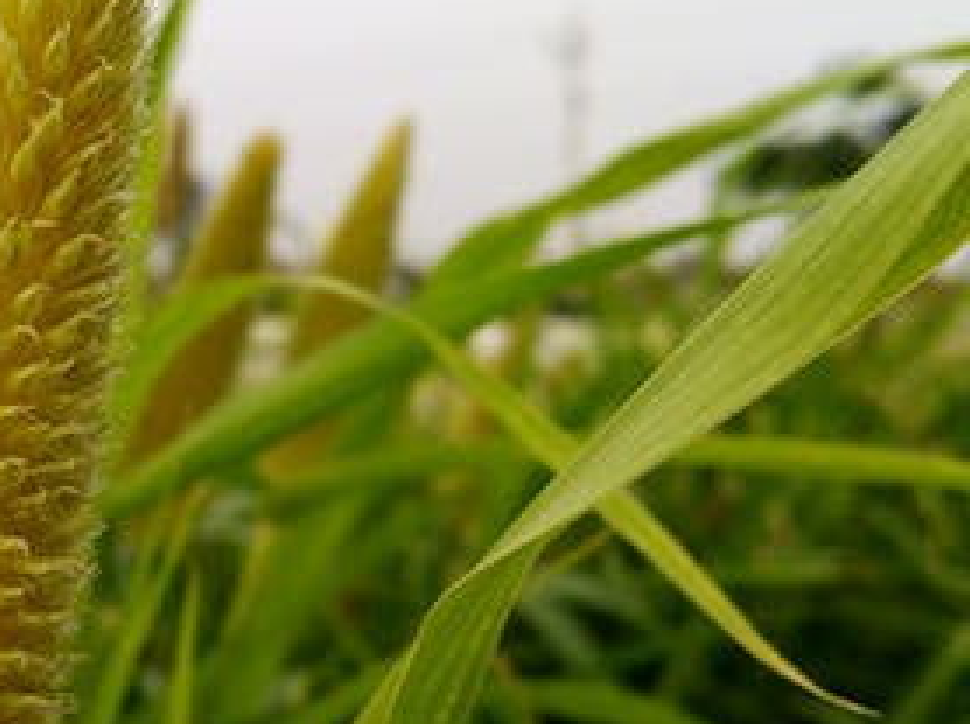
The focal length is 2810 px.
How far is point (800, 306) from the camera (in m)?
0.42
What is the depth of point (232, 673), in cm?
77.0
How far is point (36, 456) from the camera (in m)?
0.43
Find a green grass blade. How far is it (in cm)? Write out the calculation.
Location: (358, 362)
Edges: (106, 494), (723, 222)
Size in the image = sqrt((723 - 106)**2 + (494 - 222)**2) = 674 px
True size ~ 15.9 cm
Depth = focal length * true size / size in the image = 2810 * 15.9 / 674 = 66.3 cm
